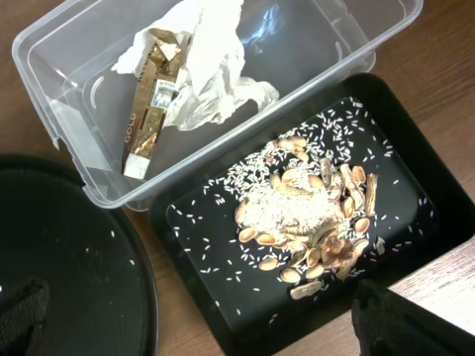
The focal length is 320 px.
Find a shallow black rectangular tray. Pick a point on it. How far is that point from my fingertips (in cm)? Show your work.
Where the fingertips would meet: at (198, 295), depth ≈ 9.5 cm
Shallow black rectangular tray: at (273, 320), depth ≈ 33.5 cm
Forward = object depth − fingertip depth = 33.5 − 9.5 = 24.0 cm
Right of the fingertips ≈ 7.8 cm
Down from the fingertips ≈ 11.6 cm
Straight-line distance = √(forward² + right² + down²) = √(24.0² + 7.8² + 11.6²) = 27.8 cm
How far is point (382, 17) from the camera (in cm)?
28.6
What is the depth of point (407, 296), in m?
0.326
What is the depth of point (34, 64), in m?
0.302
